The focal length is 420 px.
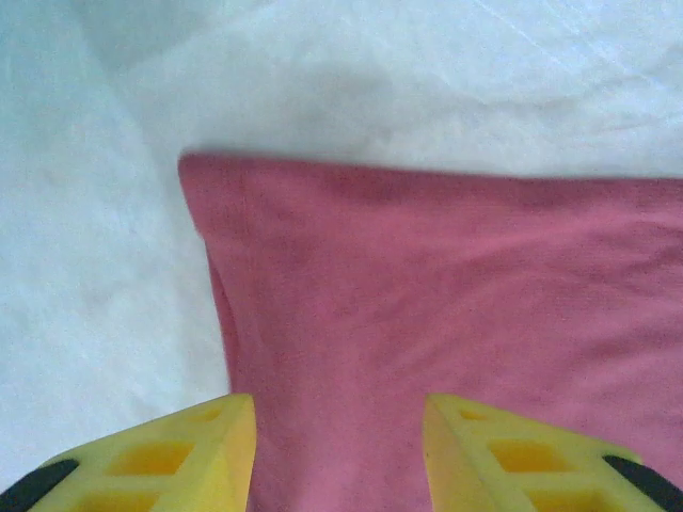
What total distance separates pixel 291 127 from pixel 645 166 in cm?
11.0

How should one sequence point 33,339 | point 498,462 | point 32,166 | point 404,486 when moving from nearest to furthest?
point 498,462 < point 32,166 < point 33,339 < point 404,486

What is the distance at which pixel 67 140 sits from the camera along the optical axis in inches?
4.87

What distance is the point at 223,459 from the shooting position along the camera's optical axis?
0.07 meters

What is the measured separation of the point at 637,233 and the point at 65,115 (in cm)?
18.2

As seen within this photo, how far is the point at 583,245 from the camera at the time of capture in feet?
0.45

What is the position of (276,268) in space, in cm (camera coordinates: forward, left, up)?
(13.9, 1.9, -0.4)

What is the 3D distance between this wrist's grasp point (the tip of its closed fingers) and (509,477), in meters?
0.04

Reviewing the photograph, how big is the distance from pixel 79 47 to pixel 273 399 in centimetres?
12.9

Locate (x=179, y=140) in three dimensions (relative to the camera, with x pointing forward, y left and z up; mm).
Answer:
(124, 46, 35)

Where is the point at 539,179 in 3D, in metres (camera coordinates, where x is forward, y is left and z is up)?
(0.130, -0.064, 0.024)

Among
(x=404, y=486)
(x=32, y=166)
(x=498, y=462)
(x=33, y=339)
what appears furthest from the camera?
(x=404, y=486)

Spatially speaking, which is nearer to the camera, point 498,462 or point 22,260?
point 498,462

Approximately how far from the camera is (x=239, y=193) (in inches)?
5.11

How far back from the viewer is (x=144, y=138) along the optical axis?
0.406 feet

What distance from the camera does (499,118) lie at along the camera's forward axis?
0.12 meters

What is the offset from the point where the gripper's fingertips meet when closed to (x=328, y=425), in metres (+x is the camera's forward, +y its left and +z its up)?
(0.069, 0.004, -0.030)

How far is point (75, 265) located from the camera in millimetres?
138

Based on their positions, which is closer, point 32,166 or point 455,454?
point 455,454

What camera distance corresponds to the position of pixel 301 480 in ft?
0.56

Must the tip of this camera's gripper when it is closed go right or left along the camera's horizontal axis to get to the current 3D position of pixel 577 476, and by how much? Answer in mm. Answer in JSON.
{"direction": "right", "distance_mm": 33}

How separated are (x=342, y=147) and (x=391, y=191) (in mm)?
20

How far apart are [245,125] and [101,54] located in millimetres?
43

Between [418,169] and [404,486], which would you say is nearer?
[418,169]

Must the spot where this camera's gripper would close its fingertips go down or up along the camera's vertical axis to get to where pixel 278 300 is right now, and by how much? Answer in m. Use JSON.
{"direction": "up", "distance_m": 0.021}

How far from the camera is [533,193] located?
0.13 metres

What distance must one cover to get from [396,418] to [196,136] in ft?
0.41
